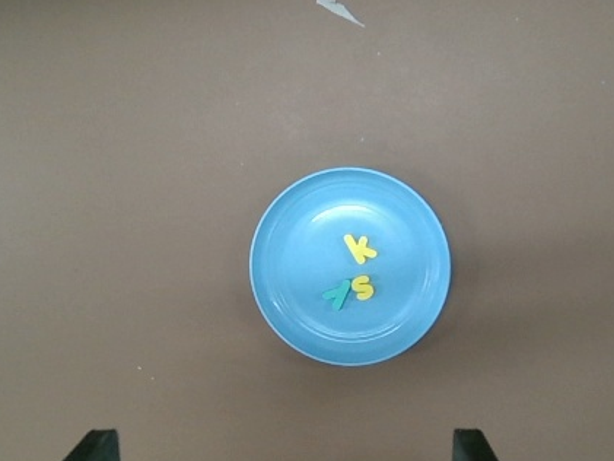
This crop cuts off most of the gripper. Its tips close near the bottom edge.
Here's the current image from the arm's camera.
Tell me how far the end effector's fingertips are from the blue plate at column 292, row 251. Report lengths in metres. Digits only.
0.414
